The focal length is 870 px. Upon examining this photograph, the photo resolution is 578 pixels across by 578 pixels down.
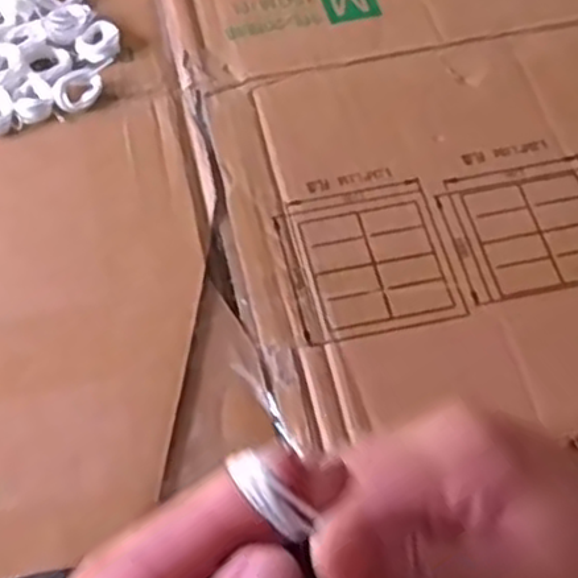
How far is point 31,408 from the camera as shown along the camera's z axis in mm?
413

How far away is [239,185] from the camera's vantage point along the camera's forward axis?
1.566 feet

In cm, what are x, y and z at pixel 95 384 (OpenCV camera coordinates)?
(-9.3, 4.5, 41.9)

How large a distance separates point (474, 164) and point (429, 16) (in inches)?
4.30

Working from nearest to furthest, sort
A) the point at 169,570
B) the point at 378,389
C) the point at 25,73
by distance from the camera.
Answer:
the point at 169,570
the point at 378,389
the point at 25,73

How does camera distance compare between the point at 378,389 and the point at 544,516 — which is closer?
the point at 544,516

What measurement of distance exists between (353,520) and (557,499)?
2.34 inches

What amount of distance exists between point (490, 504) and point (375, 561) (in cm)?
3.9

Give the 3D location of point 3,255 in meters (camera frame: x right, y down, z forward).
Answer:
(-0.151, -0.017, 0.447)

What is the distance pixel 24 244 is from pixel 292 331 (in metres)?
0.148

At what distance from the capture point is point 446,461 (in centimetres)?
27.6

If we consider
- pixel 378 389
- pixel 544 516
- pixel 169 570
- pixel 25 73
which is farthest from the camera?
pixel 25 73

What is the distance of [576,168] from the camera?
1.616ft

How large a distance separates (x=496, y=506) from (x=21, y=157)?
0.320 metres

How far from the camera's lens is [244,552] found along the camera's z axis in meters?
0.226

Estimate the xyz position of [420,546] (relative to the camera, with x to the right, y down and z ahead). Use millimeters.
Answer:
(38, 75, 279)

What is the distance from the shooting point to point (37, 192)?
18.32 inches

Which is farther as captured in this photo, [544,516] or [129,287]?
[129,287]

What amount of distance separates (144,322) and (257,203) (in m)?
0.092

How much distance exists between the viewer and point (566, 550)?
271 mm

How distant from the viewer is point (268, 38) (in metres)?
0.523

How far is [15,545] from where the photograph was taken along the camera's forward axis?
0.391 metres

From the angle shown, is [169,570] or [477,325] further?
[477,325]
